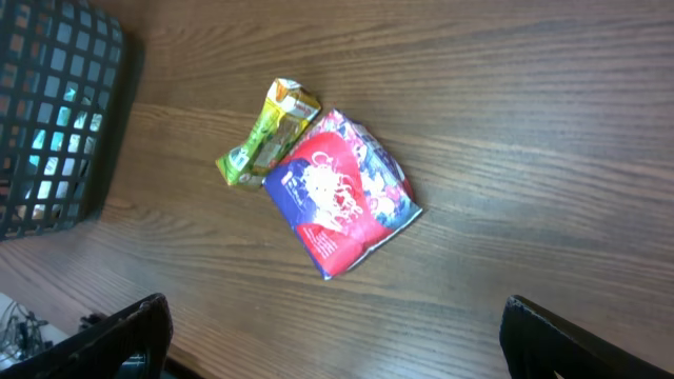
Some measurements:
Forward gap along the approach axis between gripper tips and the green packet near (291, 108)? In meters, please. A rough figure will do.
0.30
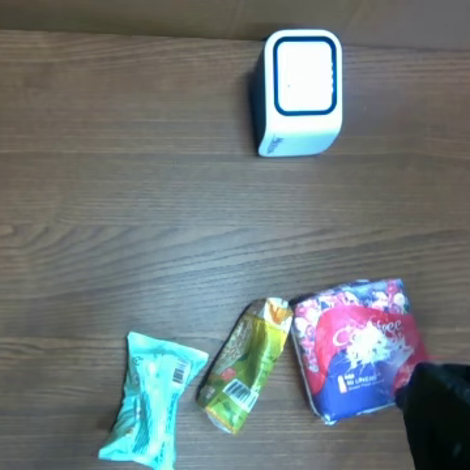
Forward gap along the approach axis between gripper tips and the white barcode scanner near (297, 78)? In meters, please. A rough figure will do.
0.42
